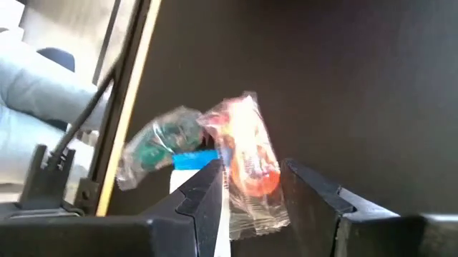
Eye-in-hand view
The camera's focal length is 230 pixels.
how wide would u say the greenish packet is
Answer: 1.1 in
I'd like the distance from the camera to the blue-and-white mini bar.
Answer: 5.0 in
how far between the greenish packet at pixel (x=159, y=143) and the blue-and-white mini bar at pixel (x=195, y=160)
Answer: 1.1 in
